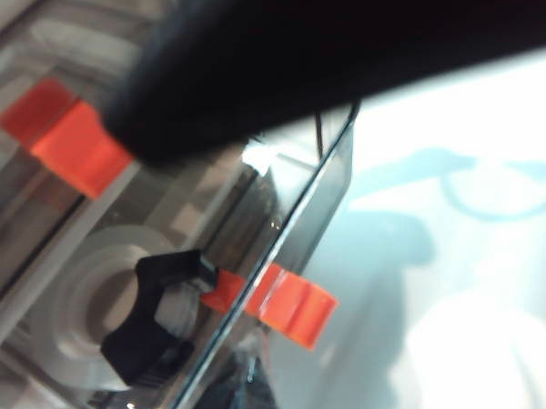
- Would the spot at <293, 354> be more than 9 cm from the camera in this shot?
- Yes
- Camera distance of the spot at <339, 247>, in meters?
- 0.201 m
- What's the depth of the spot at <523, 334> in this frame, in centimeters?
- 17.0 cm
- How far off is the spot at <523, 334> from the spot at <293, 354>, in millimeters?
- 96 mm
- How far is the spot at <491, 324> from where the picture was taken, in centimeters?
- 17.3 cm
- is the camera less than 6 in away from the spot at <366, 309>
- No
